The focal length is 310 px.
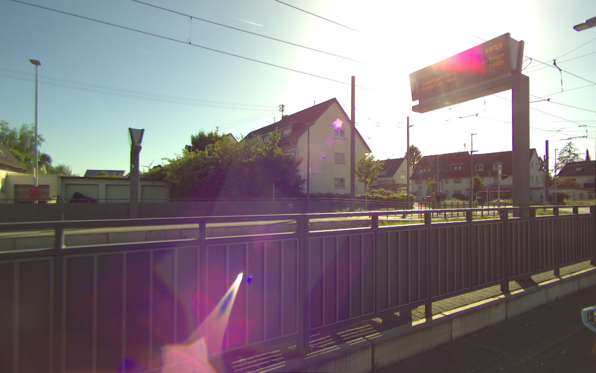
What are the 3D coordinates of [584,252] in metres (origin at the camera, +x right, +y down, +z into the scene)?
(4.66, 1.00, 5.00)

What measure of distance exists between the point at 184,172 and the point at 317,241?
649 inches

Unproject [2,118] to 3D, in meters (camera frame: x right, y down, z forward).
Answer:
(-46.63, -10.51, 47.92)

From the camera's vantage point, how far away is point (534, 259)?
4050 mm

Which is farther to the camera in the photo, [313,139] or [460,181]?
[460,181]

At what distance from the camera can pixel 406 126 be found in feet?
110

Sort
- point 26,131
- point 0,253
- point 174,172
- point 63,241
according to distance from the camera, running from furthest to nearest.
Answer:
point 26,131, point 174,172, point 63,241, point 0,253

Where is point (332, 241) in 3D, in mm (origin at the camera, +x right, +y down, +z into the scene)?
(899, 1402, 8428)

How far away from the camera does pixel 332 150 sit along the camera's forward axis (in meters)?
34.9

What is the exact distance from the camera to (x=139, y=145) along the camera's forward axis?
1017cm

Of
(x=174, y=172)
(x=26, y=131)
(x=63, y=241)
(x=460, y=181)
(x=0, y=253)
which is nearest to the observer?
(x=0, y=253)

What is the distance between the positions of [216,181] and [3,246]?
49.8 ft

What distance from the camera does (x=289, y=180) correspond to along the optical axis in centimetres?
2572

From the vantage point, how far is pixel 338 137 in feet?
116

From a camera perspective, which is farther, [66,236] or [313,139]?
[313,139]

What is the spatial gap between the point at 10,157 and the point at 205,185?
19.2 metres

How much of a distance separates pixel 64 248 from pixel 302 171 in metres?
26.0

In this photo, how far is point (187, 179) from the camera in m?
22.9

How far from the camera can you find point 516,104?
4143mm

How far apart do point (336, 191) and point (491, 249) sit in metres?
25.9

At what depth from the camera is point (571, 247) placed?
4.76 m

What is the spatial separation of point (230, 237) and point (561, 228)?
7.83 m

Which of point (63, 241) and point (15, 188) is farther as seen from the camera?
point (15, 188)
